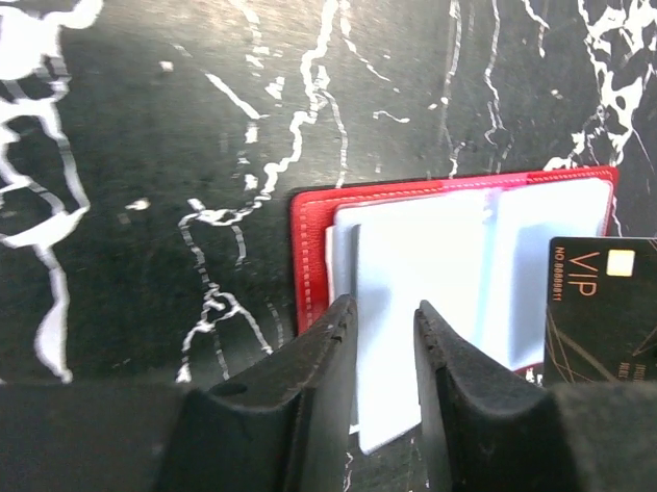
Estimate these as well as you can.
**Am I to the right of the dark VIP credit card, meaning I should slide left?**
no

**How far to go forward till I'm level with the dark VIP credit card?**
1.9 centimeters

